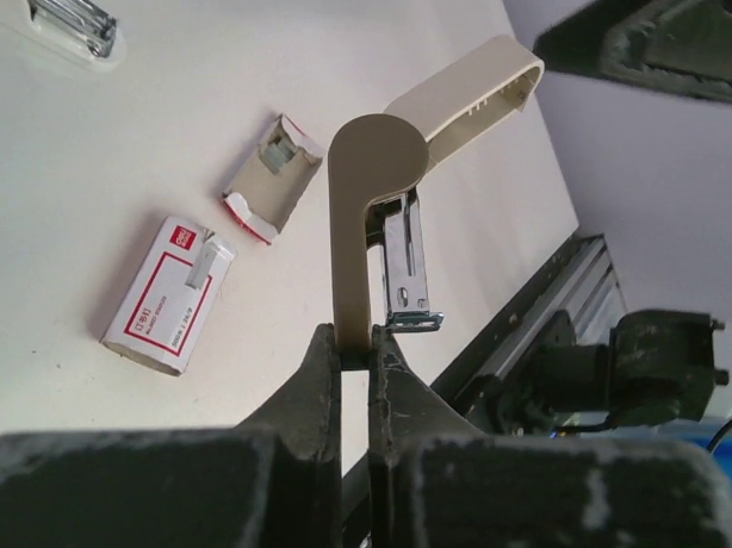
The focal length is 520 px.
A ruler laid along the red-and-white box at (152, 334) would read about 7.0 cm.
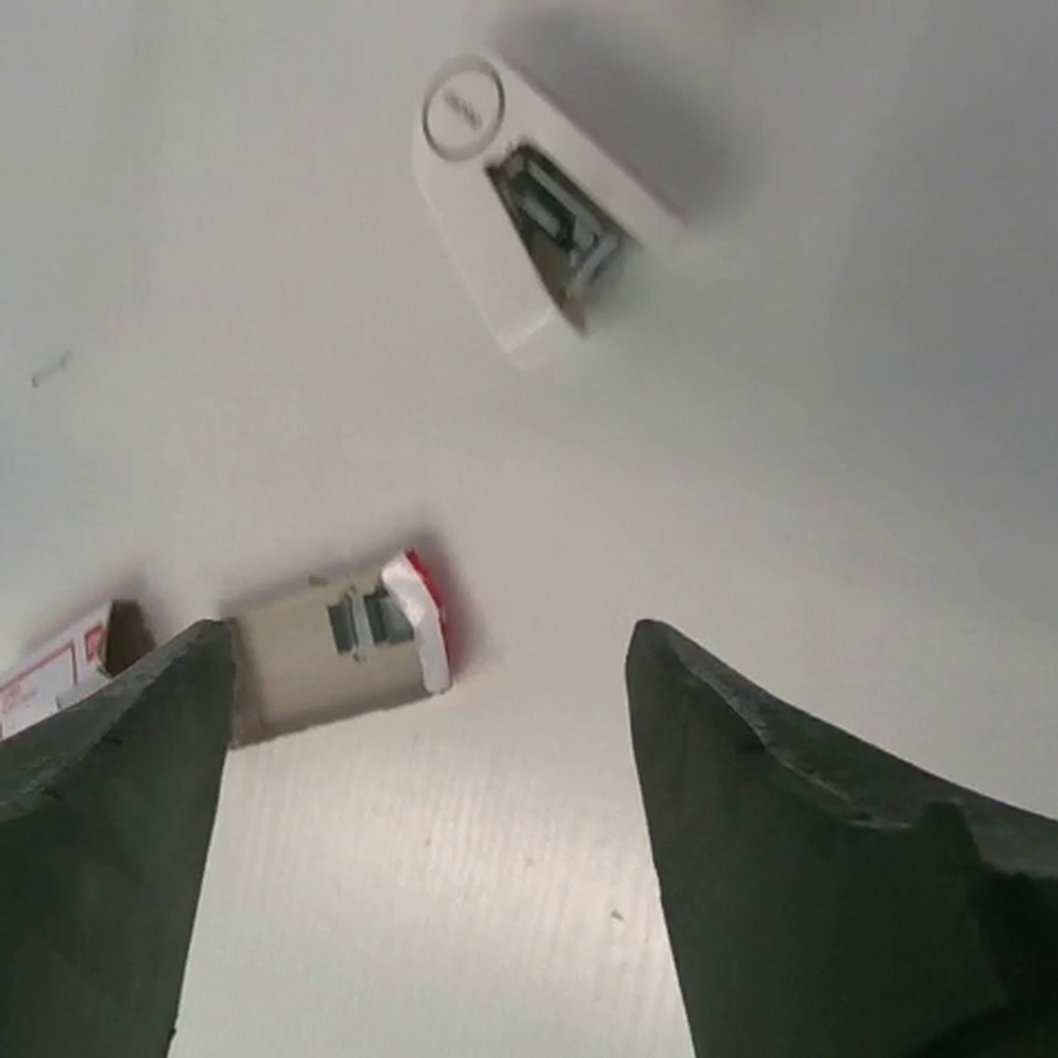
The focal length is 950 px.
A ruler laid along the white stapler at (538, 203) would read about 5.6 cm.
